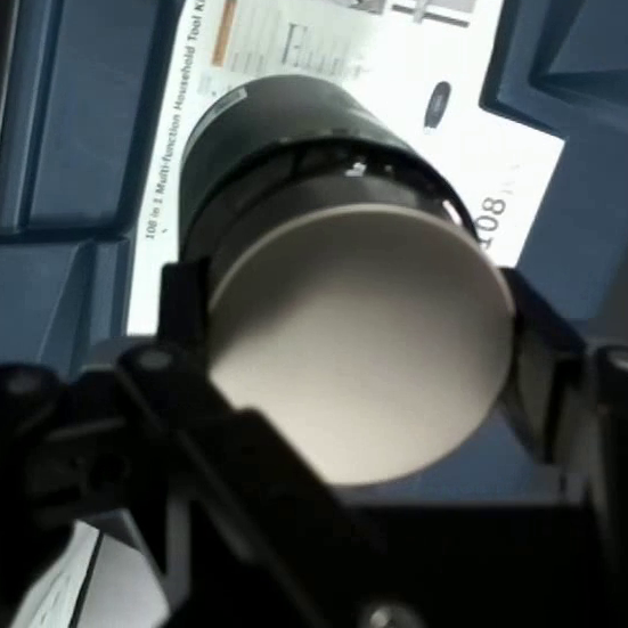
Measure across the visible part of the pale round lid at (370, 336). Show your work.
Real span ≈ 5.2 cm
Endpoints: (256, 242), (478, 425)
Span in pixels = √((478 − 256)² + (425 − 242)²) = 288 px
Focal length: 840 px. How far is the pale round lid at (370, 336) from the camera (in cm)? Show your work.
Depth = focal length × real span ÷ span in pixels = 840 × 5.2 ÷ 288 = 15.2 cm
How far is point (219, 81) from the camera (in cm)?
32.2
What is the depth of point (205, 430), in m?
0.099
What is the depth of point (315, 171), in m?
0.161
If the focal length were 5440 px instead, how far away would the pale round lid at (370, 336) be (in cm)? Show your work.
Depth = focal length × real span ÷ span in pixels = 5440 × 5.2 ÷ 288 = 98.2 cm
